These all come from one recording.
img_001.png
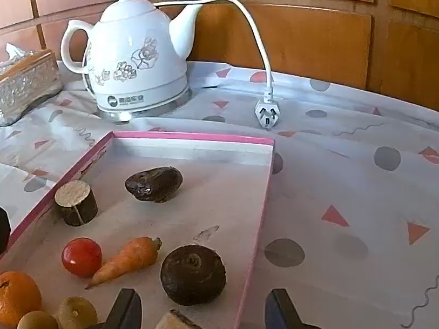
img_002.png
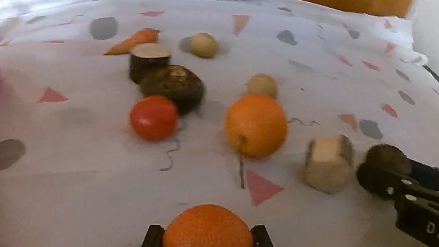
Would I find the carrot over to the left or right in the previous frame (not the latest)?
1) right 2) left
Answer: 2
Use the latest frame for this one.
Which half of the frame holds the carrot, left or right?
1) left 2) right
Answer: 1
